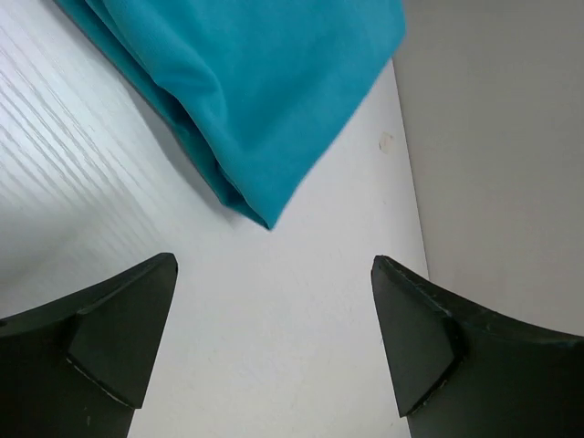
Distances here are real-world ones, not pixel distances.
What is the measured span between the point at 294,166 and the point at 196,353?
0.445 feet

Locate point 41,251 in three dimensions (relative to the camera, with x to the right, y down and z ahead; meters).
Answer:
(-0.106, 0.013, 0.154)

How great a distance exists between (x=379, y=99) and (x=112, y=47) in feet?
0.908

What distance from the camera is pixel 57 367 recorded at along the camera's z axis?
75 millimetres

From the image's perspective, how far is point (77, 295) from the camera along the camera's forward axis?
9.9 centimetres

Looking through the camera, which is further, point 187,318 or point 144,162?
point 187,318

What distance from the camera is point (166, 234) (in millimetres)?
201

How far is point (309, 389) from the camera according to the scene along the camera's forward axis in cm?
35.2

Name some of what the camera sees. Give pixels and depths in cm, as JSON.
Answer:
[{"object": "teal shirt", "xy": [255, 82], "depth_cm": 19.4}]

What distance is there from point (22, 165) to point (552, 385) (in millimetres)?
179

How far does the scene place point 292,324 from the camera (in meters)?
0.311

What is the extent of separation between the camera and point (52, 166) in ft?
0.499

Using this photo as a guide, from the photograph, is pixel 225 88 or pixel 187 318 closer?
pixel 225 88

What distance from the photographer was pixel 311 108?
221mm

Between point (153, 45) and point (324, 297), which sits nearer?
point (153, 45)

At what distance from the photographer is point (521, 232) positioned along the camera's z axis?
1.564ft

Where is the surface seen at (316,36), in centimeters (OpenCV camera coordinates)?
(1.9, -11.2, 21.5)

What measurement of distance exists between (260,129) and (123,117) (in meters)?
0.070
